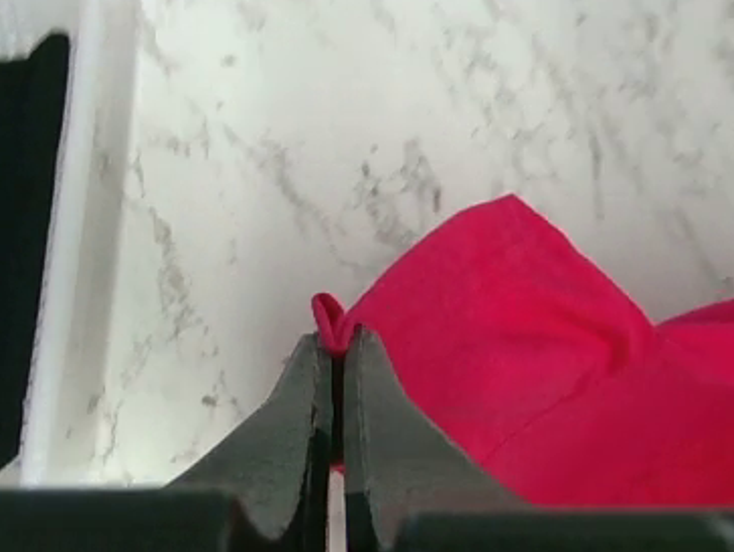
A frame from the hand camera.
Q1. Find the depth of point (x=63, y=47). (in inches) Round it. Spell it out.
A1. Nineteen inches.

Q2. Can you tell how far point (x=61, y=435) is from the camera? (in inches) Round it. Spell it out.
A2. Nineteen inches.

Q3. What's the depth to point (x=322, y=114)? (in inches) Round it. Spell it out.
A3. Twenty-three inches.

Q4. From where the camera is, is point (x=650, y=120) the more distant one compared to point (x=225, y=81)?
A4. Yes.

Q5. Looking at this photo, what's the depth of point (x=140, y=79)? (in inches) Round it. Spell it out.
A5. Twenty-two inches.

